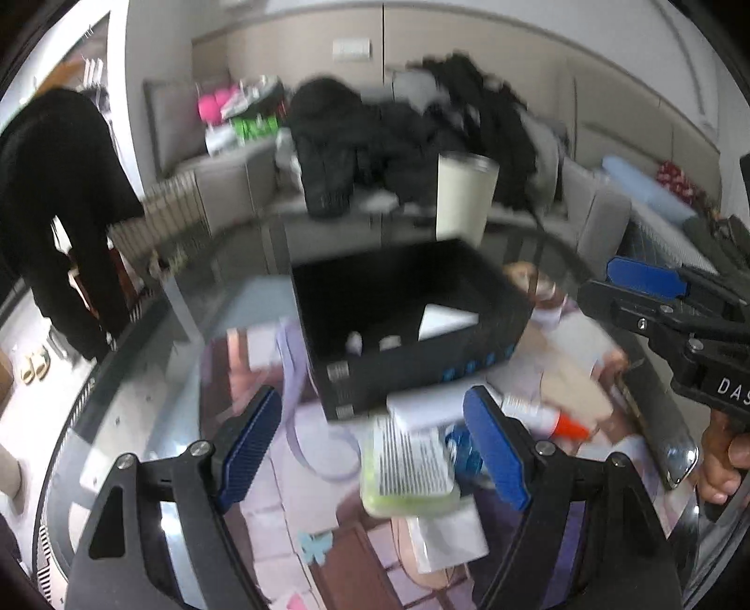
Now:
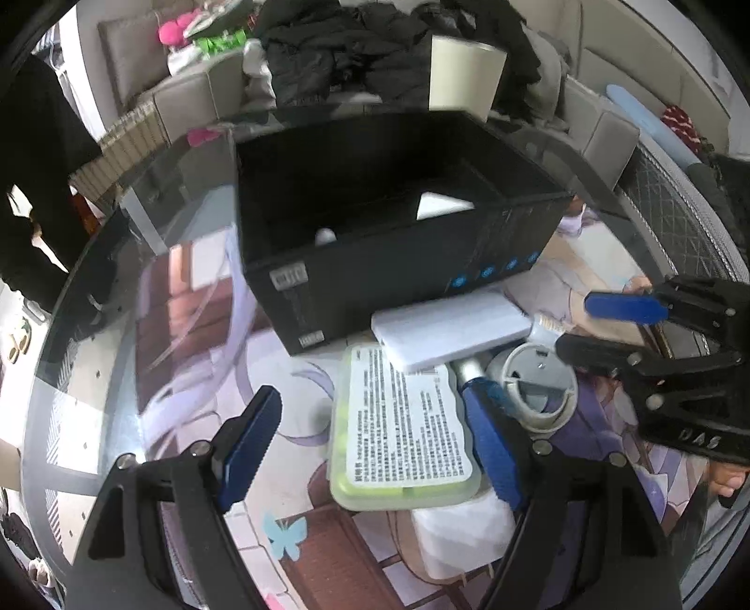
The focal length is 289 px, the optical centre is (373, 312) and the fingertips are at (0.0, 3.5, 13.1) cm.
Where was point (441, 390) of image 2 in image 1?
[433, 443]
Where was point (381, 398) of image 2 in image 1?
[394, 448]
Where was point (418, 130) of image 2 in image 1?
[423, 257]
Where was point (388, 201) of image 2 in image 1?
[401, 310]
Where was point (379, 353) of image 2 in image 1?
[392, 421]
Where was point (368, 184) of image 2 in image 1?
[384, 297]
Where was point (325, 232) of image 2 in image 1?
[354, 336]
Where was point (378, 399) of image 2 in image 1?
[392, 449]
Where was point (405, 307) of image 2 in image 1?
[410, 389]
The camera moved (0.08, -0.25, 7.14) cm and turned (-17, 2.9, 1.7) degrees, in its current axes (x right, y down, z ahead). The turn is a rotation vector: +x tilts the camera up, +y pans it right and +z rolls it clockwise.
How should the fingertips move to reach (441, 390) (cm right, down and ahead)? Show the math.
Same point in image 1: (433, 443)
Lens distortion: too large to triangulate
Depth by eye: about 11.5 cm
Right of the camera: about 2.8 cm
Down from the camera: about 3.3 cm
From the fingertips = (right, down, depth) - fingertips = (2.8, 3.3, 11.5) - (0.0, 3.5, 13.1) = (2.8, -0.2, -1.6) cm
Is that point where the fingertips would close? maybe
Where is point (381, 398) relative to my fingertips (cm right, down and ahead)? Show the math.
Same point in image 1: (394, 448)
Lens distortion: too large to triangulate
Depth by eye: about 11.2 cm
Right of the camera = (x - centre x) * depth / focal length = (381 - 373) * 11.2 / 289 = 0.3 cm
Down from the camera = (y - centre y) * depth / focal length = (398 - 312) * 11.2 / 289 = 3.3 cm
From the fingertips = (right, down, depth) - fingertips = (0.3, 3.3, 11.2) - (0.0, 3.5, 13.1) = (0.3, -0.2, -1.9) cm
Is that point where the fingertips would close? yes
